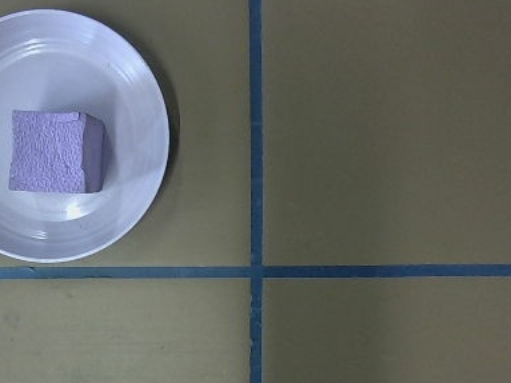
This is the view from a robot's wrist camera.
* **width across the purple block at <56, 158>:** 67 millimeters
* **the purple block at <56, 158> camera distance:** 457 millimeters
